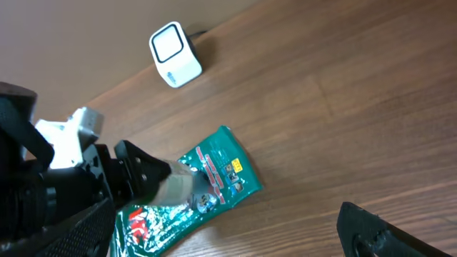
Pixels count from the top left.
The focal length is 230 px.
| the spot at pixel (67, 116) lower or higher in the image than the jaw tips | higher |
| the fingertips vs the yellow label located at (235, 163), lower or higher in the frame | lower |
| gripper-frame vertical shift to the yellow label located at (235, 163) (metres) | down: 0.126 |
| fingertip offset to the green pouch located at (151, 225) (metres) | left: 0.124, then down: 0.234, then forward: 0.207 |
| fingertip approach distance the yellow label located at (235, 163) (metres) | 0.232 |
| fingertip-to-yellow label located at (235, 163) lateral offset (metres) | right: 0.014 |
